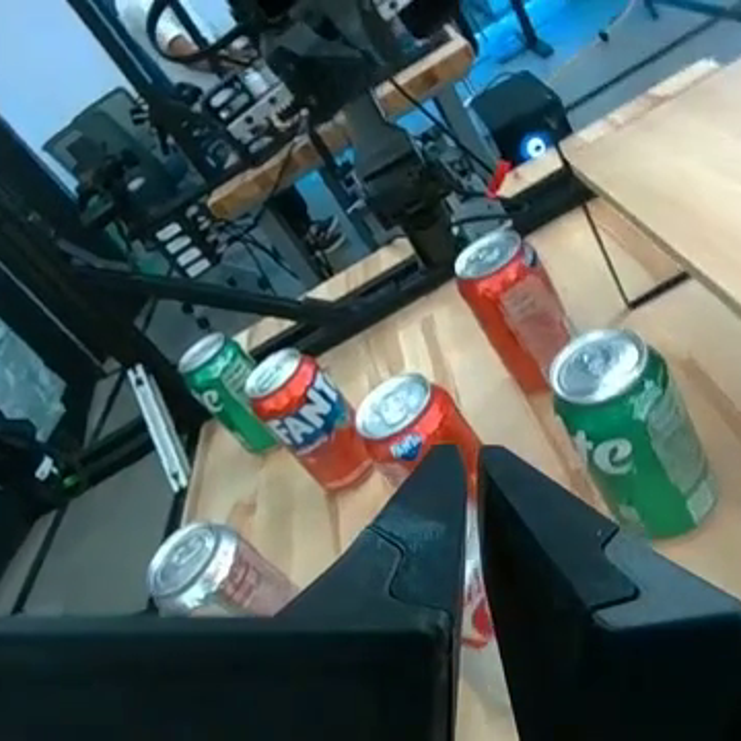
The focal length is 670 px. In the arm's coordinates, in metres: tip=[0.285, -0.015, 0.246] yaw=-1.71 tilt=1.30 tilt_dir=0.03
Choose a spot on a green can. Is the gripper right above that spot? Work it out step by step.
Green can: pixel (620, 410)
Where the gripper would land: (672, 726)
Error right in the image: about 0.009 m, after correcting for the viewing angle (in raw pixels, the point is left of the landing spot)
Error up in the image: about 0.142 m
Image right, in the arm's axes = (cos(yaw), sin(yaw)) = (cos(-1.71), sin(-1.71)) = (-0.139, -0.990)
Image up, in the arm's axes = (-sin(yaw), cos(yaw)) = (0.990, -0.139)
Move = error right * image right + error up * image up = 0.009 * (-0.139, -0.990) + 0.142 * (0.990, -0.139) = (0.139, -0.029) m
Target = tip + move = (0.285, -0.015) + (0.139, -0.029) = (0.424, -0.044) m
Length of the move = sqrt(0.139^2 + (-0.029)^2) = 0.142 m
Lined up (within 0.02 m)? 0.142 >= 0.02, so no
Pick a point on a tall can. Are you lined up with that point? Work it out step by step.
Tall can: pixel (301, 404)
Where the gripper would land: (672, 726)
Error right in the image: about -0.194 m
Error up in the image: about 0.268 m
Image right, in the arm's axes = (cos(yaw), sin(yaw)) = (cos(-1.71), sin(-1.71)) = (-0.139, -0.990)
Image up, in the arm's axes = (-sin(yaw), cos(yaw)) = (0.990, -0.139)
Move = error right * image right + error up * image up = -0.194 * (-0.139, -0.990) + 0.268 * (0.990, -0.139) = (0.292, 0.155) m
Target = tip + move = (0.285, -0.015) + (0.292, 0.155) = (0.577, 0.140) m
Length of the move = sqrt(0.292^2 + 0.155^2) = 0.331 m
Lined up (within 0.02 m)? 0.331 >= 0.02, so no
